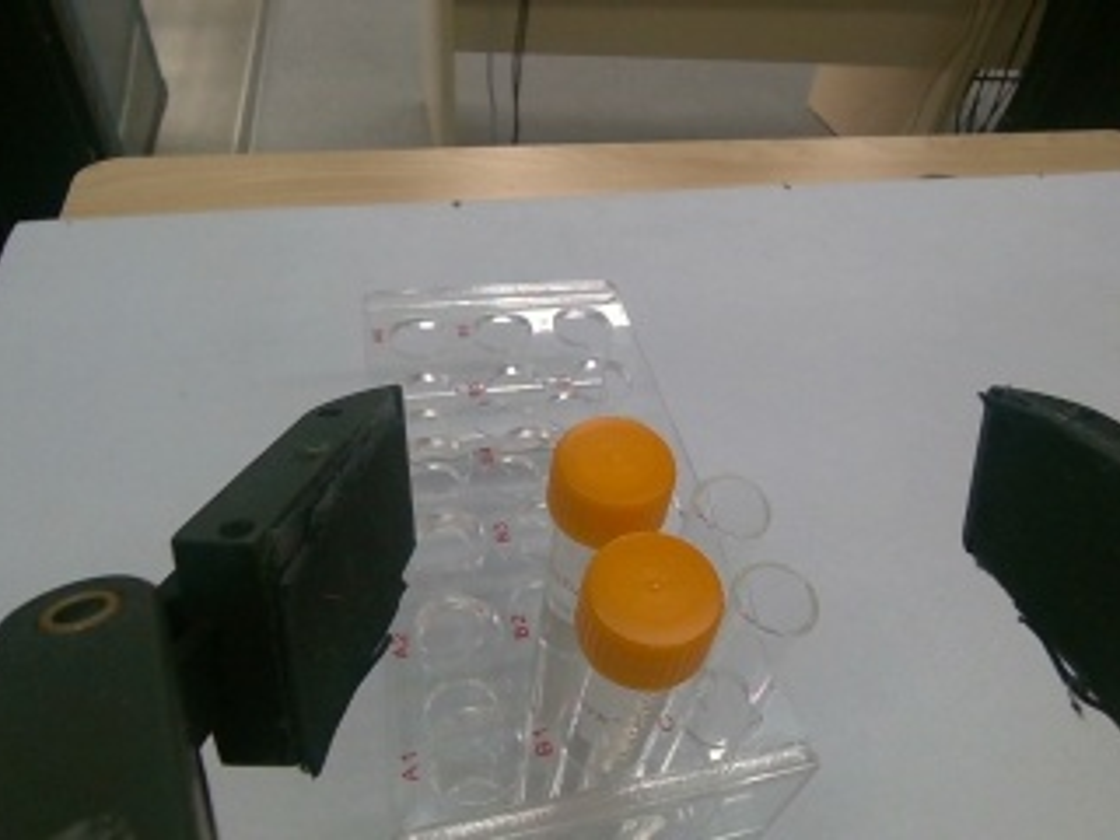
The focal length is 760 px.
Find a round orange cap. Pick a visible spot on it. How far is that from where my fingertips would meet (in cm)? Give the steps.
Where the fingertips would meet: pixel (679, 433), depth ~ 11.2 cm
Round orange cap: pixel (652, 603), depth ~ 10.8 cm
Forward = object depth - fingertip depth = 10.8 - 11.2 = -0.4 cm
Right of the fingertips ~ -0.4 cm
Down from the fingertips ~ 2.4 cm
Distance = sqrt(forward**2 + right**2 + down**2) = sqrt((-0.4)**2 + (-0.4)**2 + 2.4**2) = 2.5 cm
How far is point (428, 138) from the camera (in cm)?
187.6
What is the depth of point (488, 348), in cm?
22.0
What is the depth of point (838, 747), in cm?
22.0
